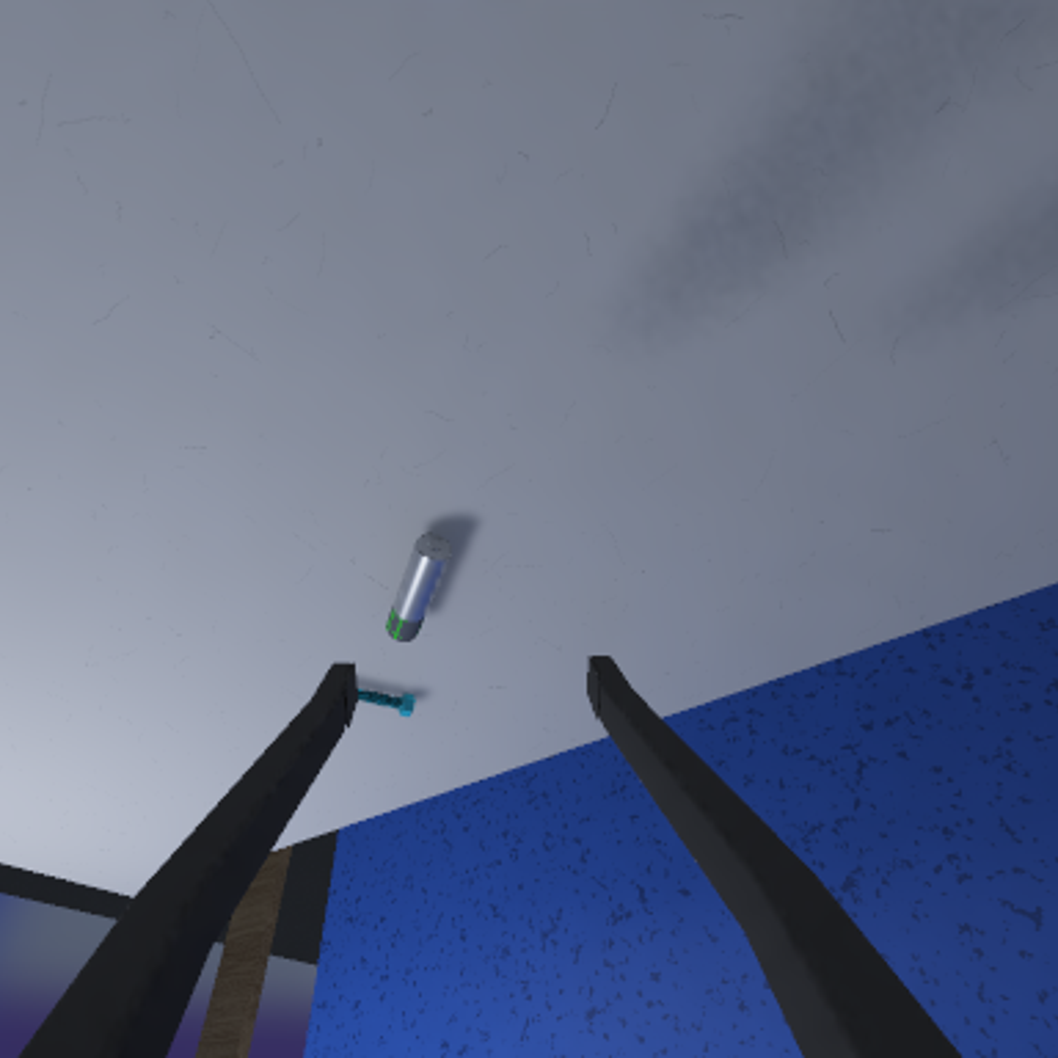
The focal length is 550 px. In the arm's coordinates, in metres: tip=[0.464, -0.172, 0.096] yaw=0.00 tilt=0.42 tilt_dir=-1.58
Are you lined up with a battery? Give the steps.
Battery: pixel (417, 588)
Where the gripper would land: (468, 491)
Gap right in the picture: about -0.026 m
Gap up in the picture: about -0.045 m
Picture right, in the arm's axes = (cos(yaw), sin(yaw)) = (cos(0.00), sin(0.00)) = (1.000, 0.000)
Picture up, in the arm's axes = (-sin(yaw), cos(yaw)) = (0.000, 1.000)
Move = gap right * picture right + gap up * picture up = -0.026 * (1.000, 0.000) + (-0.045) * (0.000, 1.000) = (-0.026, -0.045) m
New position = tip + move = (0.464, -0.172) + (-0.026, -0.045) = (0.438, -0.217) m
Length of the move = sqrt((-0.026)^2 + (-0.045)^2) = 0.052 m
Lined up (within 0.02 m)? 0.052 >= 0.02, so no
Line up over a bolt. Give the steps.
Bolt: pixel (389, 698)
Where the gripper would land: (468, 491)
Gap right in the picture: about -0.053 m
Gap up in the picture: about -0.162 m
Picture right, in the arm's axes = (cos(yaw), sin(yaw)) = (cos(0.00), sin(0.00)) = (1.000, 0.000)
Picture up, in the arm's axes = (-sin(yaw), cos(yaw)) = (0.000, 1.000)
Move = gap right * picture right + gap up * picture up = -0.053 * (1.000, 0.000) + (-0.162) * (0.000, 1.000) = (-0.053, -0.162) m
New position = tip + move = (0.464, -0.172) + (-0.053, -0.162) = (0.411, -0.334) m
Length of the move = sqrt((-0.053)^2 + (-0.162)^2) = 0.170 m
Lined up to begin with (within 0.02 m)? 0.170 >= 0.02, so no
